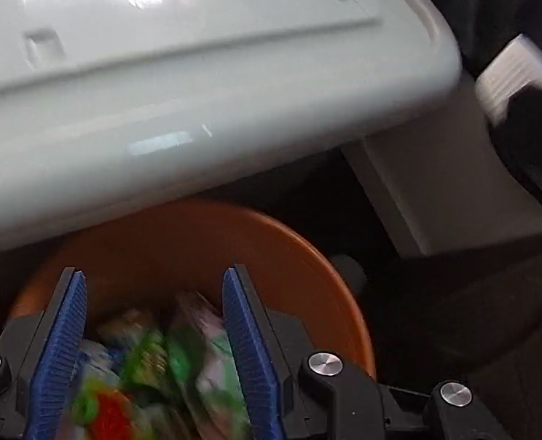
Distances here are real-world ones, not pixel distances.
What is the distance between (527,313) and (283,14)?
327 mm

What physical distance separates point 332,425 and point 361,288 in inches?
21.12

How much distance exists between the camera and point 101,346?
431 millimetres

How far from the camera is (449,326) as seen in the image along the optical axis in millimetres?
417

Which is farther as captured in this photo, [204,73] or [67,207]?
[204,73]

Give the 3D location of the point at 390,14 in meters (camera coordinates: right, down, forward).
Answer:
(0.107, -0.163, 0.336)

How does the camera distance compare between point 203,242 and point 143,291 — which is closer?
point 203,242

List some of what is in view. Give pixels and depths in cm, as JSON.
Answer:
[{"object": "orange bin", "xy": [190, 223], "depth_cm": 31.5}]

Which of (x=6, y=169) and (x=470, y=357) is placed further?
(x=470, y=357)

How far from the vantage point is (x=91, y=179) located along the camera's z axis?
0.19 meters

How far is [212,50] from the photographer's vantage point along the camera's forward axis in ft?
0.81

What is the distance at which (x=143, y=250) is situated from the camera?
0.34 metres

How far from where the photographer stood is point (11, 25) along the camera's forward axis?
201 mm

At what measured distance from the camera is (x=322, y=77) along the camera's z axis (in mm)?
261

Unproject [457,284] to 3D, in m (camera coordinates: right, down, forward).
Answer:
(0.200, 0.070, 0.440)

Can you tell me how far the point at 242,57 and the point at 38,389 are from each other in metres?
0.22

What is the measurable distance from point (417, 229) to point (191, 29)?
0.40 meters

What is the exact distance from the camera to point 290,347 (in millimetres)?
93
